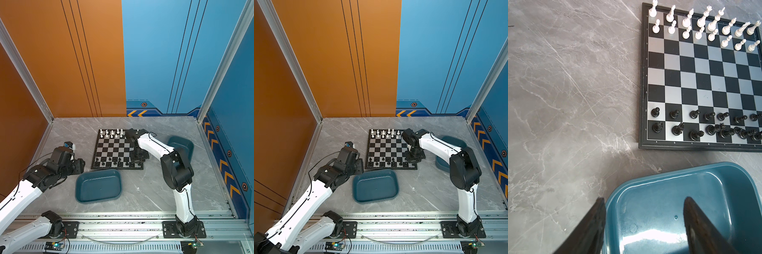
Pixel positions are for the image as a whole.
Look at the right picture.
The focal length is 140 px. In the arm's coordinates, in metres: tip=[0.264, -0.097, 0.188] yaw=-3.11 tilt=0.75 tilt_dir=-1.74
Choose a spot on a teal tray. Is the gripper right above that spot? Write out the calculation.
Teal tray: pixel (667, 175)
Where the gripper would land: (629, 185)
Error right in the picture: about 0.055 m
Error up in the picture: about 0.010 m
Picture right, in the arm's axes = (cos(yaw), sin(yaw)) = (cos(-3.11), sin(-3.11)) = (-1.000, -0.032)
Picture up, in the arm's axes = (-sin(yaw), cos(yaw)) = (0.032, -1.000)
Move = error right * picture right + error up * picture up = 0.055 * (-1.000, -0.032) + 0.010 * (0.032, -1.000) = (-0.055, -0.012) m
Target = tip + move = (0.264, -0.097) + (-0.055, -0.012) = (0.209, -0.109) m
Distance to move = sqrt((-0.055)^2 + (-0.012)^2) = 0.056 m
Lined up (within 0.02 m)? 0.056 >= 0.02, so no
